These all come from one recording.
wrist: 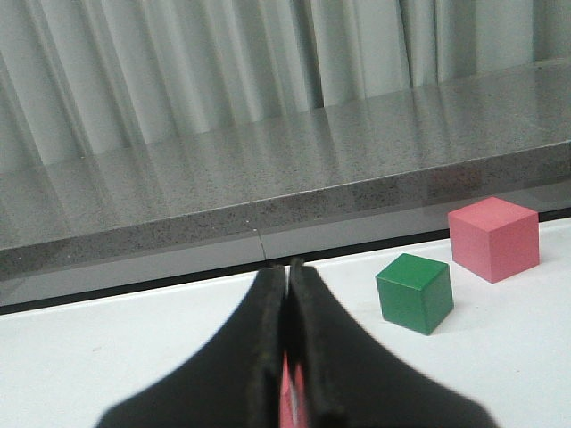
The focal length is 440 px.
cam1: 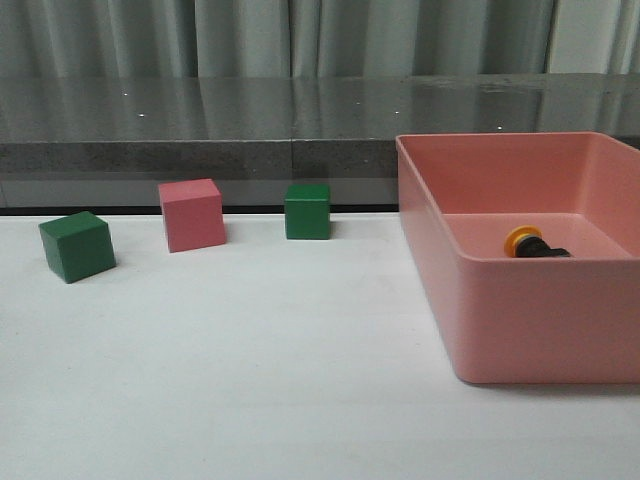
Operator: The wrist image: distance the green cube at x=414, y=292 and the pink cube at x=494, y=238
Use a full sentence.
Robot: The green cube at x=414, y=292 and the pink cube at x=494, y=238 are 11.1cm apart.
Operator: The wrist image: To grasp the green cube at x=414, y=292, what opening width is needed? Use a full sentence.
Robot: The green cube at x=414, y=292 is roughly 7.4cm across.
